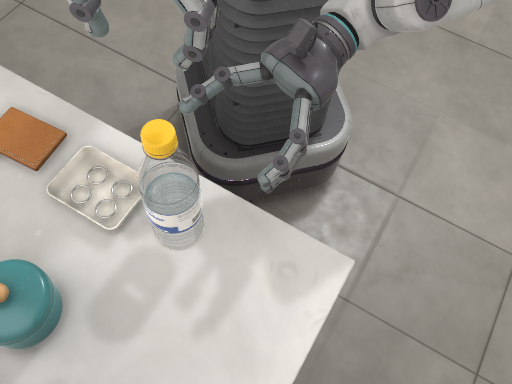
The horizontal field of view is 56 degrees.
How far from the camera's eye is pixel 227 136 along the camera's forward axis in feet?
4.312

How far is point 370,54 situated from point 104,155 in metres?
1.450

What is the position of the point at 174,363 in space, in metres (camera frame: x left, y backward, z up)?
(0.092, -0.542, -0.193)

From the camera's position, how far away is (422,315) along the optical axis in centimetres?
139.2

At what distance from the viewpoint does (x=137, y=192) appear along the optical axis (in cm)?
63.6

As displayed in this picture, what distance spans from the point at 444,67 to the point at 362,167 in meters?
0.579

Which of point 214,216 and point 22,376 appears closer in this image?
point 22,376

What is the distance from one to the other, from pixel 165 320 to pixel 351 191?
1.098 metres

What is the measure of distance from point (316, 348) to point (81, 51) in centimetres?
133.0

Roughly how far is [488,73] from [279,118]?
1045 millimetres

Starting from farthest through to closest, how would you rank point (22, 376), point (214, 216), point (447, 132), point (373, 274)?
1. point (447, 132)
2. point (373, 274)
3. point (214, 216)
4. point (22, 376)

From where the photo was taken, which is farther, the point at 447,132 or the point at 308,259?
the point at 447,132

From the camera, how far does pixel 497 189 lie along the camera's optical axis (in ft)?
5.250

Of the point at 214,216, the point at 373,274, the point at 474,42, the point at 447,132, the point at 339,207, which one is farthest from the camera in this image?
the point at 474,42

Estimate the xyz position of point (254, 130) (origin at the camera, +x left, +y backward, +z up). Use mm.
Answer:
(4, -1268, 162)

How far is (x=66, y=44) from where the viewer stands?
1794 mm

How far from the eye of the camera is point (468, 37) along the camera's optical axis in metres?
1.917

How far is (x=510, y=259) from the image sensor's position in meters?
1.487

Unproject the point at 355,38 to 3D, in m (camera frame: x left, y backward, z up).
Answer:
(-0.112, -0.541, 0.172)

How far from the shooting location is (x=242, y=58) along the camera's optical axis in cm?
101.9

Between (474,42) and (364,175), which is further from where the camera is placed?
(474,42)

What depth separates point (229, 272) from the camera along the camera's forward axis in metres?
0.594

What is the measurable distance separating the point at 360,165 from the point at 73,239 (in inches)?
46.29
